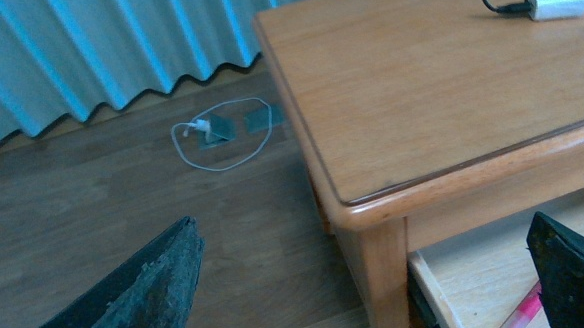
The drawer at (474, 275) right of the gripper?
yes
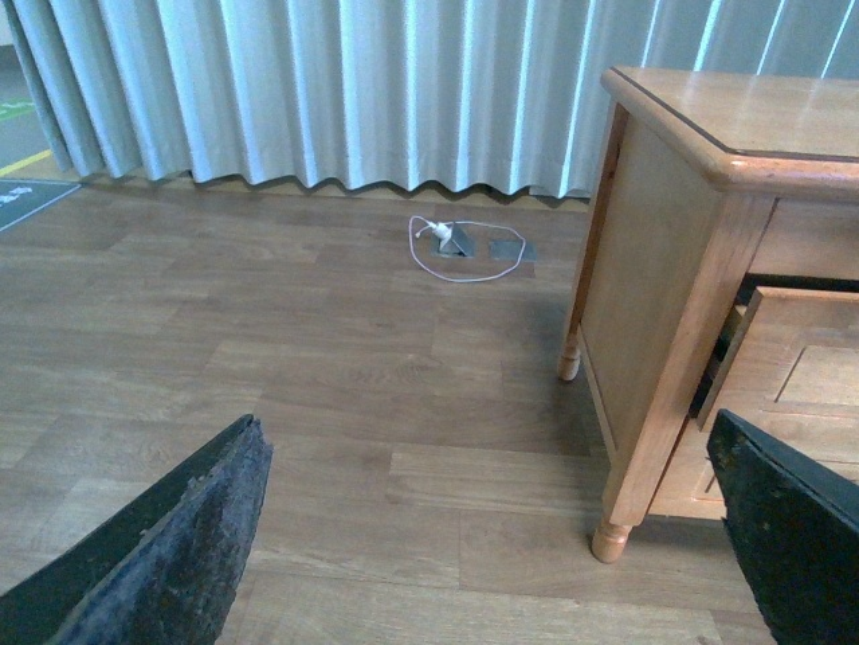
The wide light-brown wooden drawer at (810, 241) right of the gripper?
yes
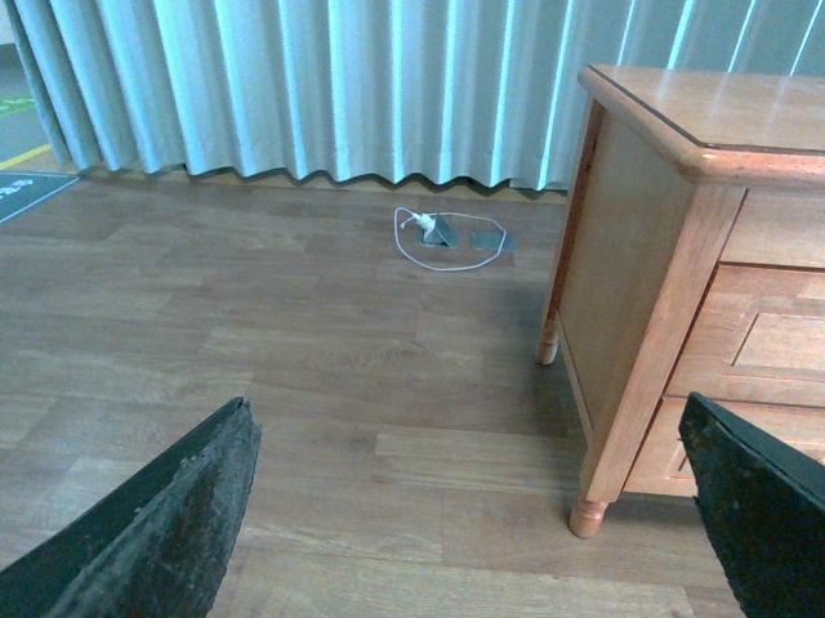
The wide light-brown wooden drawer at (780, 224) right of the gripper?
yes
